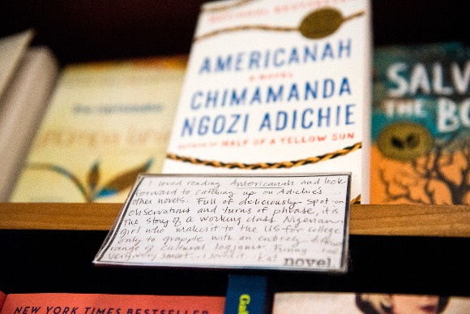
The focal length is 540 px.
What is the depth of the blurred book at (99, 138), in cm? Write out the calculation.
Edges: (11, 200), (186, 59)
True size ≈ 18.2 cm
Size in pixels = √((186 - 11)² + (200 - 59)²) = 225 px
Distance = focal length × true size / size in pixels = 540 × 18.2 / 225 = 43.7 cm
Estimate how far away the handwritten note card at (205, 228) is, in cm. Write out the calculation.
Edges: (109, 230), (348, 228)
True size ≈ 12.6 cm
Size in pixels = √((348 - 109)² + (230 - 228)²) = 239 px
Distance = focal length × true size / size in pixels = 540 × 12.6 / 239 = 28.5 cm
